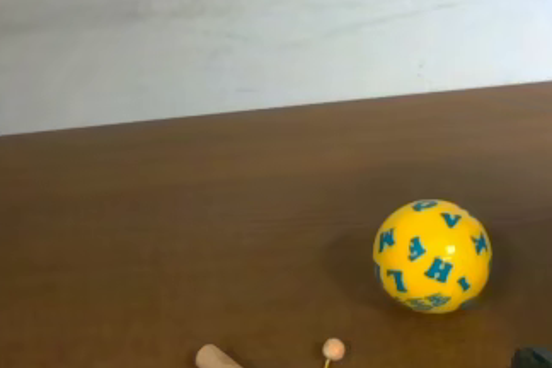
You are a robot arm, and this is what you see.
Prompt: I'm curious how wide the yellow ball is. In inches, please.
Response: Roughly 2.6 inches

